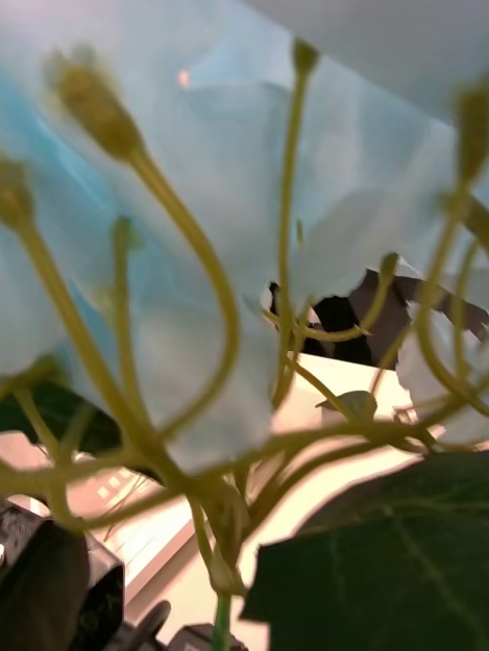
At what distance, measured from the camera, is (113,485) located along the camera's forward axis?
75.0 centimetres

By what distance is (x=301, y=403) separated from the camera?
2.232 feet

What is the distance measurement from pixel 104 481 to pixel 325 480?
0.432 metres

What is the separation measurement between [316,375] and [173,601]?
0.401 m

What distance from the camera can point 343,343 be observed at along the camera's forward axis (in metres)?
1.888

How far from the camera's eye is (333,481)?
20.27 inches

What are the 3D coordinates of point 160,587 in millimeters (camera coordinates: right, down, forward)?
(-110, 344, 528)

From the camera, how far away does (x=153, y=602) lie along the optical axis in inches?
20.25

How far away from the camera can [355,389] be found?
25.10 inches

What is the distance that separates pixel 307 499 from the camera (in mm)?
516

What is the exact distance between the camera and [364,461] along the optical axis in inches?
20.28

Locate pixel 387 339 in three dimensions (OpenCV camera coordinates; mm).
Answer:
(663, 63, 1908)
